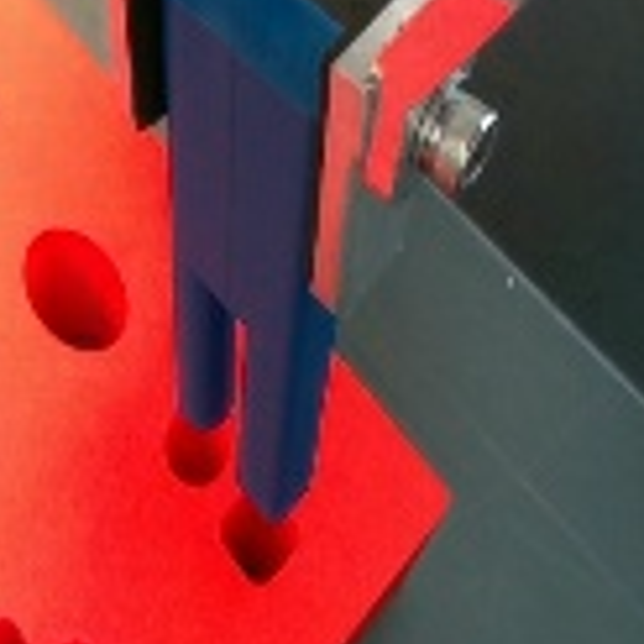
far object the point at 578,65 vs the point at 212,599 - The point at 578,65
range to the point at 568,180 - 0.309 meters
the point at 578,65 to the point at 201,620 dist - 0.190 meters
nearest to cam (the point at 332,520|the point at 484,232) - The point at 332,520
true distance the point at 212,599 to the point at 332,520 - 0.037 meters
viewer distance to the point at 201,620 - 0.206 meters
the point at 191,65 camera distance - 0.135 meters
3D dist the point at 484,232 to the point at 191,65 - 0.220 meters
